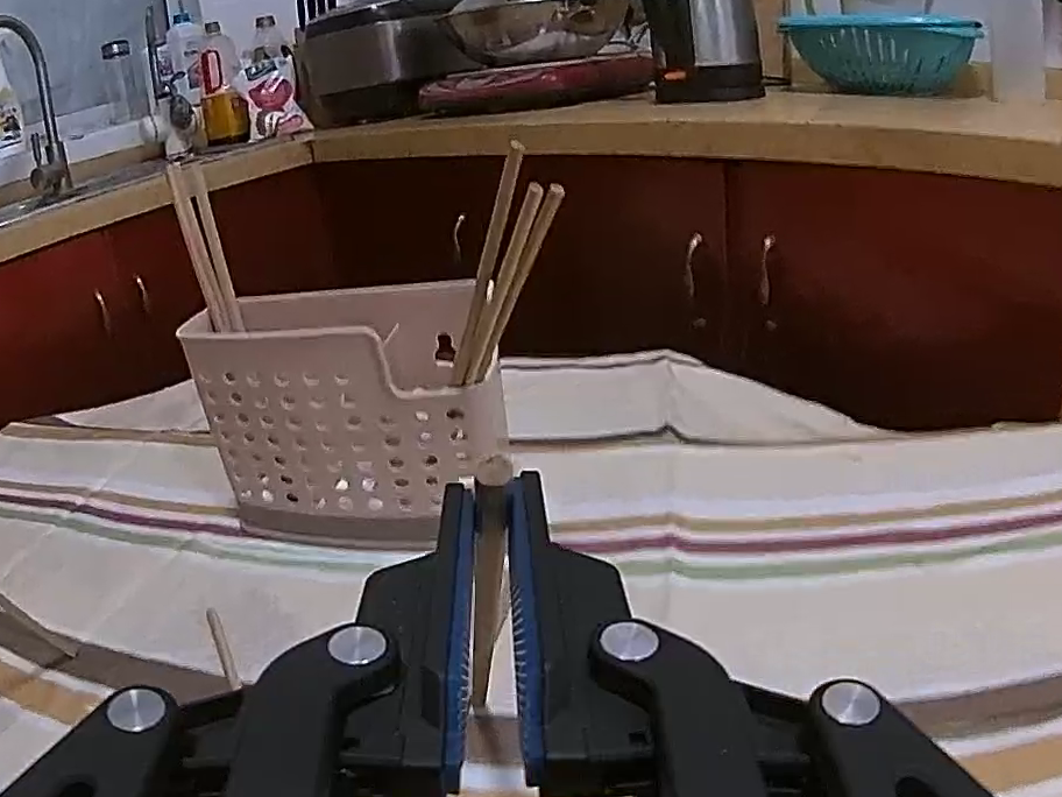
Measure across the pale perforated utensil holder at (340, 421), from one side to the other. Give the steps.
True size: about 15.7 cm
Edges: (335, 291), (355, 544)
Size in the image = sqrt((355 - 335)^2 + (544 - 291)^2) = 254 px
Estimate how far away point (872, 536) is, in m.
0.358
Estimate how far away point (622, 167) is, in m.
0.761
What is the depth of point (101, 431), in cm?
62.6
